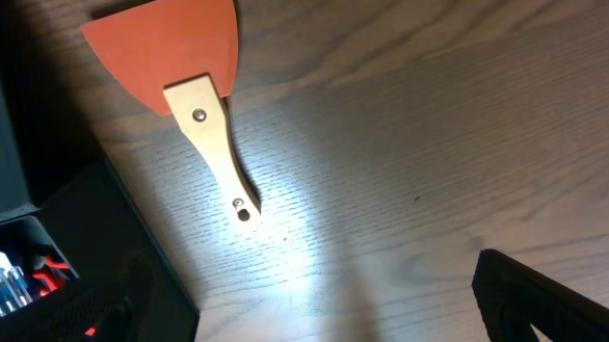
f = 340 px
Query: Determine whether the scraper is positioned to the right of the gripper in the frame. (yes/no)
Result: no
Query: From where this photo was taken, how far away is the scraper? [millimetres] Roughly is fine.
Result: 221 mm
